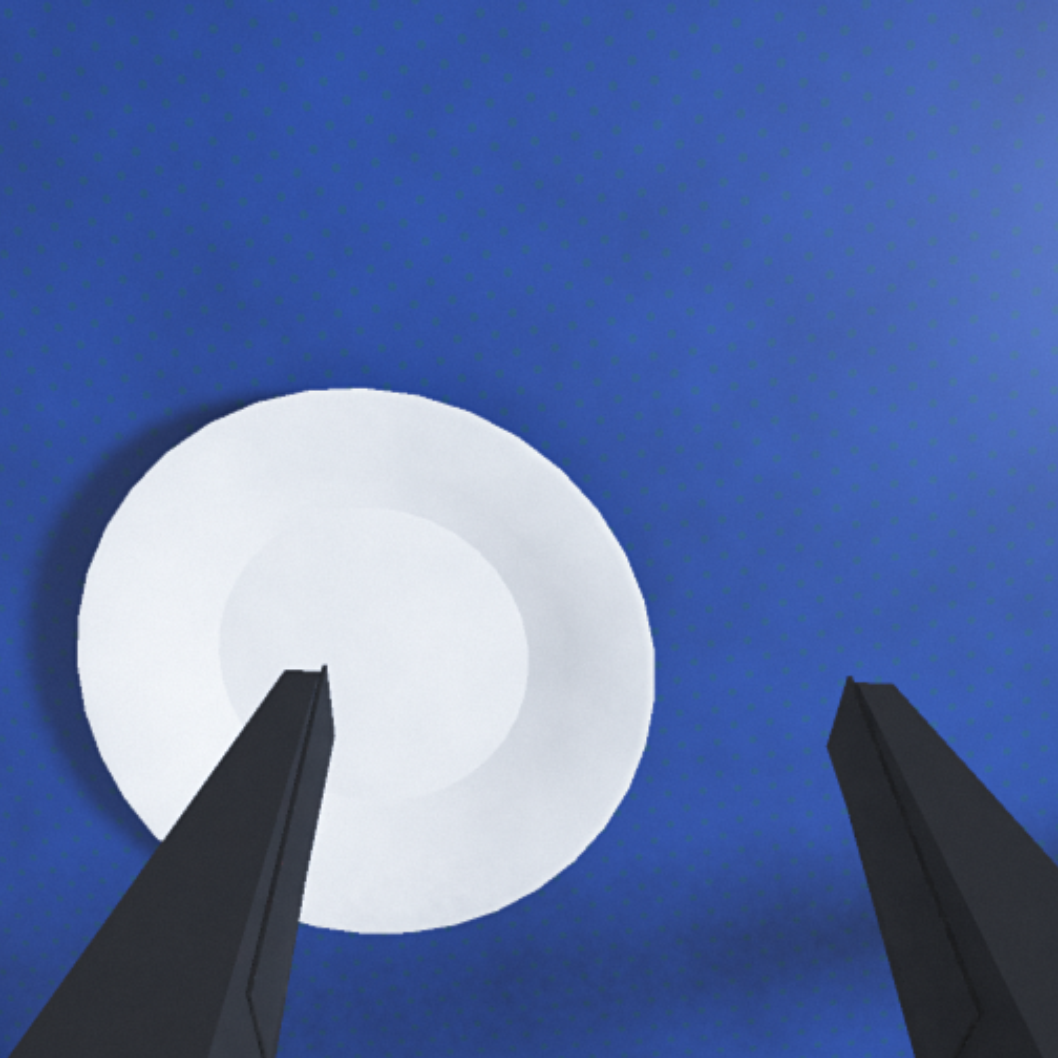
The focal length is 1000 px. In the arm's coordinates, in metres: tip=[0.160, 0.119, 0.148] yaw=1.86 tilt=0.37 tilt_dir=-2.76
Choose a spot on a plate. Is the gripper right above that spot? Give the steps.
Plate: pixel (412, 626)
Spot straight below the gripper: (561, 443)
Gap right in the image ≈ -0.049 m
Gap up in the image ≈ -0.064 m
Image right, in the arm's axes = (cos(yaw), sin(yaw)) = (cos(1.86), sin(1.86)) = (-0.285, 0.958)
Image up, in the arm's axes = (-sin(yaw), cos(yaw)) = (-0.958, -0.285)
Move = gap right * image right + gap up * image up = -0.049 * (-0.285, 0.958) + (-0.064) * (-0.958, -0.285) = (0.075, -0.029) m
Goal = tip + move = (0.160, 0.119) + (0.075, -0.029) = (0.235, 0.090) m
Length of the move = sqrt(0.075^2 + (-0.029)^2) = 0.080 m
Lined up (within 0.02 m)? 0.080 >= 0.02, so no
